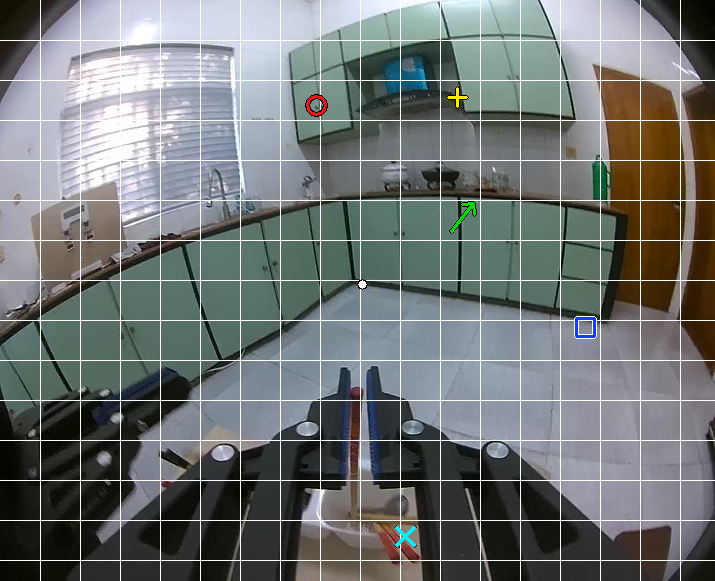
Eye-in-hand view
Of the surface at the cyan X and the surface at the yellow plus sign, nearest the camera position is the surface at the cyan X.
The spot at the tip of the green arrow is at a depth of 1.61m.
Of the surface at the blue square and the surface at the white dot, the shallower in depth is the surface at the blue square.
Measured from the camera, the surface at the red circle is 1.97m away.
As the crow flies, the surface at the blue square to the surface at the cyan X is 1.85m.
